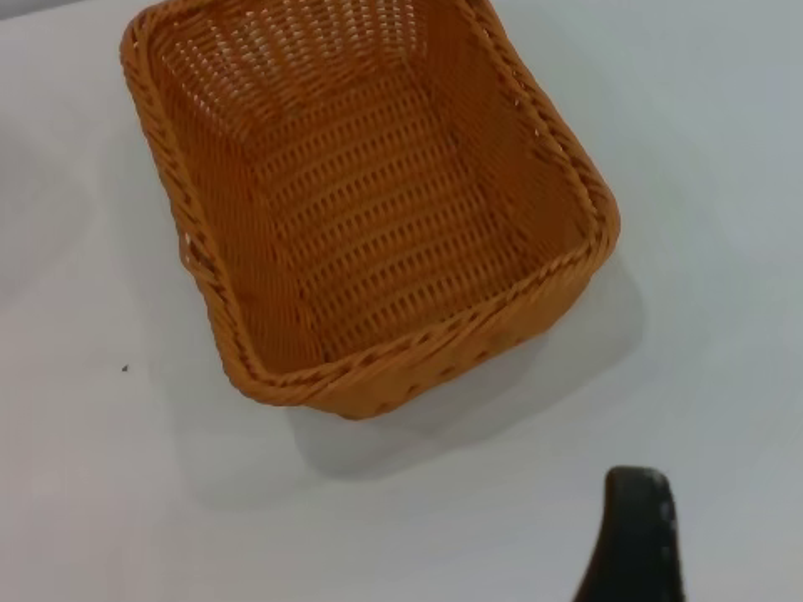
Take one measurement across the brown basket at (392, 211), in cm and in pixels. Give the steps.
Actual size ≈ 19.7 cm
Edge pixels: (181, 254), (527, 73)
Apparent size = sqrt((527 - 181)^2 + (254 - 73)^2) = 390 px
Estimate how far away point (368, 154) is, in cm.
62.3
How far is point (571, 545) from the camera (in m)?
0.485
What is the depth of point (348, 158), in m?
0.624
